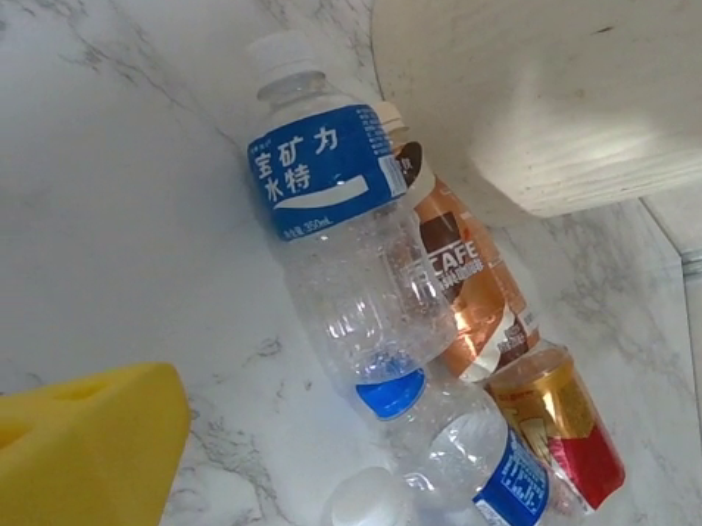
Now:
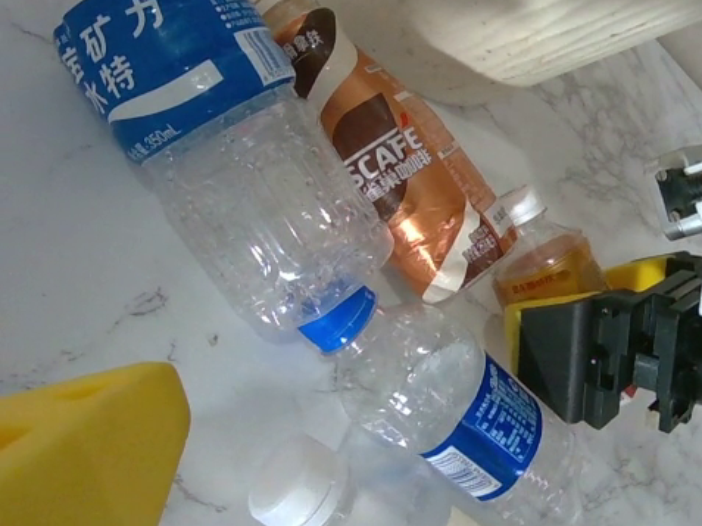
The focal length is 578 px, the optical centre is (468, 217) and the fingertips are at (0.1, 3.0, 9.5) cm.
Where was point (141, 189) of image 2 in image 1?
[271, 261]
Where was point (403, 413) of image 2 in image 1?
[444, 468]
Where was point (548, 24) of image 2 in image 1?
[578, 174]
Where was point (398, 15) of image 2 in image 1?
[463, 152]
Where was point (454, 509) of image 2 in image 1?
out of view
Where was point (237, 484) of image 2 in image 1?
[314, 508]
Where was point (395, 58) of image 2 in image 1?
[450, 184]
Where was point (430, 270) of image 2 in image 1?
[471, 355]
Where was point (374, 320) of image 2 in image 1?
[425, 393]
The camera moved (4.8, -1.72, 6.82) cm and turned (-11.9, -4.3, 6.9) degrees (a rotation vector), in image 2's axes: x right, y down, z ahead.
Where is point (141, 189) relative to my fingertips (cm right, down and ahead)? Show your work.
In image 1: (271, 261)
Lens distortion: small
With the camera's turn undone = (271, 261) rotated by (11.9, 4.3, -6.9) degrees = (317, 161)
Shift in x = 317 - 141 = 176 px
Pixels from centre = 317 - 468 = -151 px
Depth = (focal length * move right - pixels from centre * move ahead) / shift = (578 * 4.8 - (-151) * 6.82) / 176 = (2774.4 - (-1029.82)) / 176 = 3804.22 / 176 = 21.6 cm
Right of the camera: about -12.4 cm
Down from the camera: about -1.0 cm
Offset = (right, down, depth) - fingertips = (-12.4, -1.0, 21.6) - (0.1, 3.0, 9.5) = (-12.5, -4.0, 12.1) cm
Between the fingers? no
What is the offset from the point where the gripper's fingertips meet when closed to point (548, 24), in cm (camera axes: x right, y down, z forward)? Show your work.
In image 1: (578, 174)
Lens distortion: small
With the camera's turn undone = (578, 174) rotated by (11.9, 4.3, -6.9) degrees = (615, 31)
Shift in x = 615 - 548 = 67 px
Pixels from centre = 615 - 468 = 147 px
Depth = (focal length * move right - pixels from centre * move ahead) / shift = (578 * 4.8 - 147 * 6.82) / 67 = (2774.4 - 1002.54) / 67 = 1771.86 / 67 = 26.4 cm
Right of the camera = (x - centre x) * depth / focal length = (548 - 468) * 26.4 / 578 = 3.7 cm
Down from the camera = (y - centre y) * depth / focal length = (24 - 217) * 26.4 / 578 = -8.8 cm
Offset = (right, down, depth) - fingertips = (3.7, -8.8, 26.4) - (0.1, 3.0, 9.5) = (3.6, -11.8, 16.9) cm
Between the fingers? no
